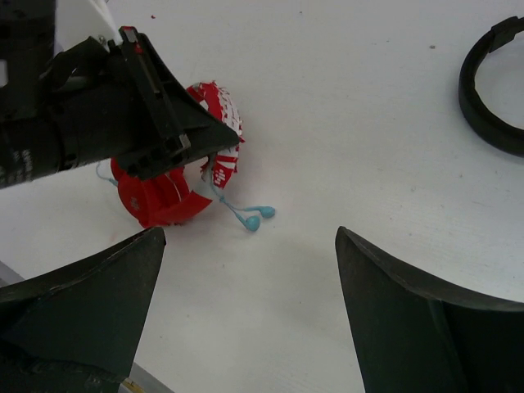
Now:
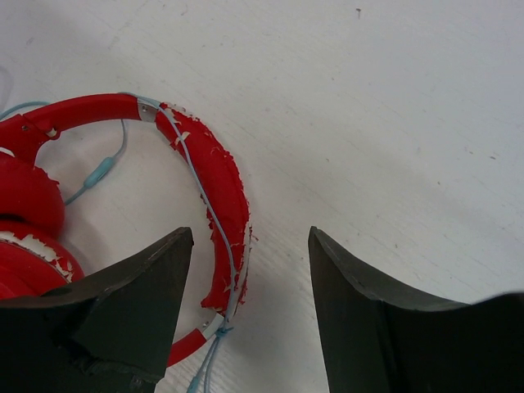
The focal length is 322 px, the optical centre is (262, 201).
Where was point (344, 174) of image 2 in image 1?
[313, 78]
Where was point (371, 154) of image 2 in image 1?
[324, 65]
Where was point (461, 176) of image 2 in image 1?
[373, 55]
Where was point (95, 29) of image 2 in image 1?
[182, 73]
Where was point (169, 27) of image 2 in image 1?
[214, 58]
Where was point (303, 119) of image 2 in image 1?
[287, 66]
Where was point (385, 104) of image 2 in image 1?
[325, 43]
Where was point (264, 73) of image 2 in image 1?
[263, 56]
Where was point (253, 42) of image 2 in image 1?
[254, 47]
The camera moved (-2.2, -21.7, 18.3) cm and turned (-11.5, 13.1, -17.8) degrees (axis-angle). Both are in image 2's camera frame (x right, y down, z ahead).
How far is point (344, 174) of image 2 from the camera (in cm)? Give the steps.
Match in image 1: (313, 78)
Lens distortion: small
With the camera's turn undone = (313, 78) rotated by (11.5, -13.1, 17.8) degrees = (289, 14)
Parallax in y = 14 - 174 = -160 px
Pixels from centre = 14 - 201 = -187 px
Depth = (focal length · move down - pixels from centre · move ahead) / parallax = (322 · (-21.7) - (-187) · 18.3) / (-160) = (-6987.4 - (-3422.1)) / (-160) = -3565.3 / (-160) = 22.3 cm
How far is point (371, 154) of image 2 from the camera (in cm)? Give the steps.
Match in image 1: (324, 65)
Lens distortion: small
With the camera's turn undone = (324, 65) rotated by (11.5, -13.1, 17.8) degrees = (305, 5)
Parallax in y = 5 - 154 = -149 px
Pixels from centre = 5 - 201 = -196 px
Depth = (focal length · move down - pixels from centre · move ahead) / parallax = (322 · (-21.7) - (-196) · 18.3) / (-149) = (-6987.4 - (-3586.8)) / (-149) = -3400.6 / (-149) = 22.8 cm
